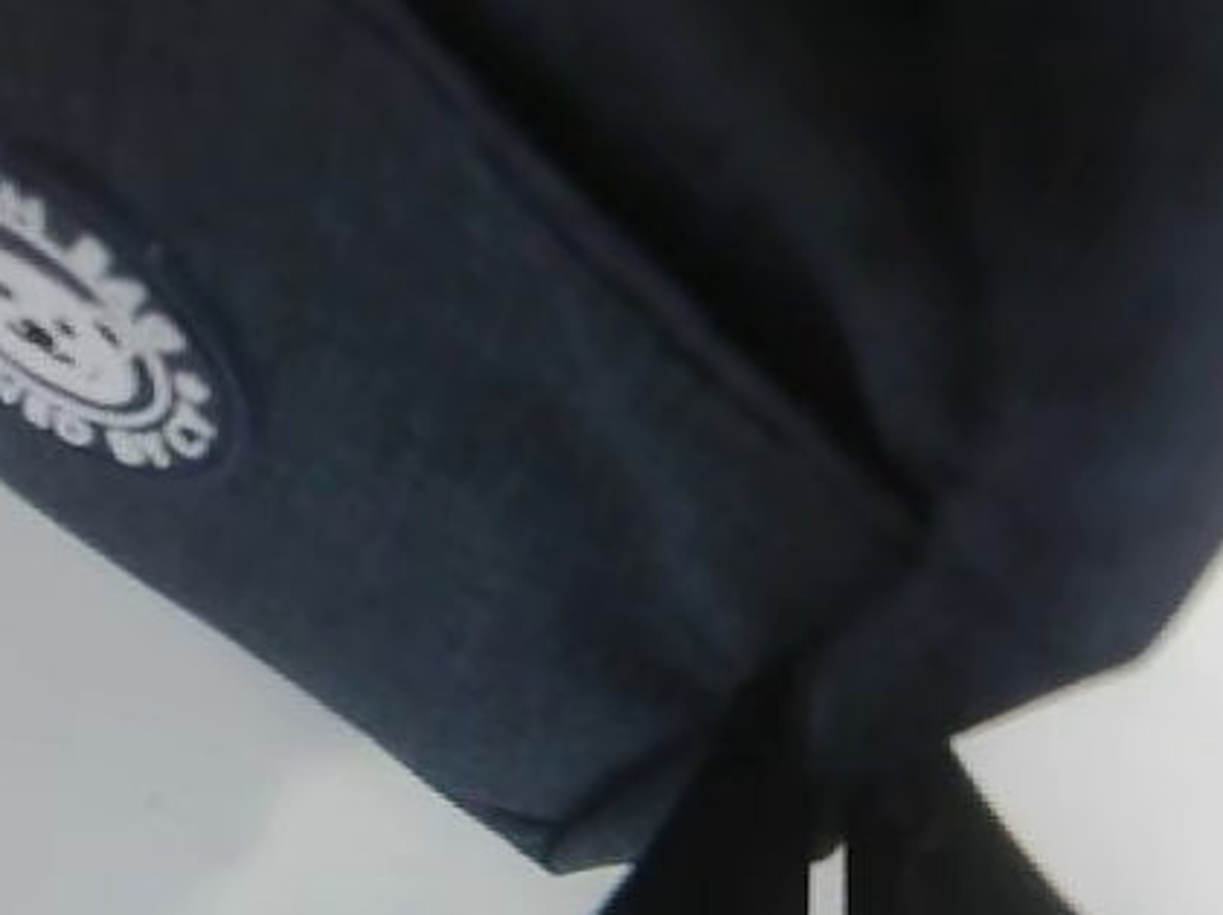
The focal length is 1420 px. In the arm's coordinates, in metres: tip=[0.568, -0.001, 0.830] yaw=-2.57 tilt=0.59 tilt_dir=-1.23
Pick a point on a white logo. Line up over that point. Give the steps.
White logo: pixel (24, 300)
Where the gripper would land: (738, 784)
Gap right in the picture ≈ -0.067 m
Gap up in the picture ≈ 0.042 m
Picture right, in the arm's axes = (cos(yaw), sin(yaw)) = (cos(-2.57), sin(-2.57)) = (-0.841, -0.541)
Picture up, in the arm's axes = (-sin(yaw), cos(yaw)) = (0.541, -0.841)
Move = gap right × picture right + gap up × picture up = -0.067 × (-0.841, -0.541) + 0.042 × (0.541, -0.841) = (0.079, 0.001) m
New position = tip + move = (0.568, -0.001) + (0.079, 0.001) = (0.647, 0.000) m
Length of the move = √(0.079² + 0.001²) = 0.079 m
Lined up to begin with (within 0.02 m)? 0.079 ≥ 0.02, so no
